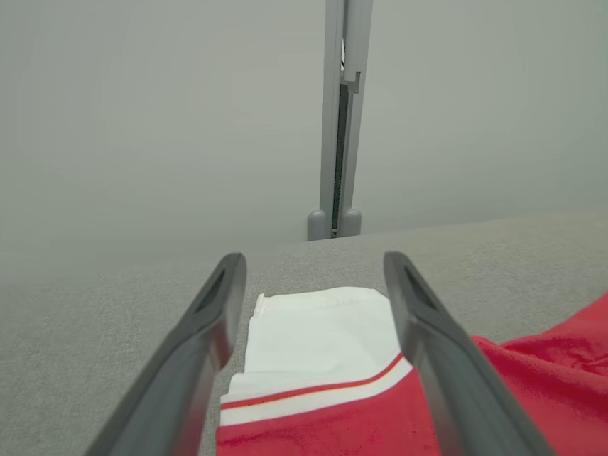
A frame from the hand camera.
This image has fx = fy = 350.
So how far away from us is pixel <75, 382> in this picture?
Approximately 9.2 in.
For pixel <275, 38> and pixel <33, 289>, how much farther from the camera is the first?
Approximately 8.5 in.
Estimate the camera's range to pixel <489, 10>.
Approximately 22.8 in.
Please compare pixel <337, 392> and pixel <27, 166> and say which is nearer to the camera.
Pixel <337, 392>.
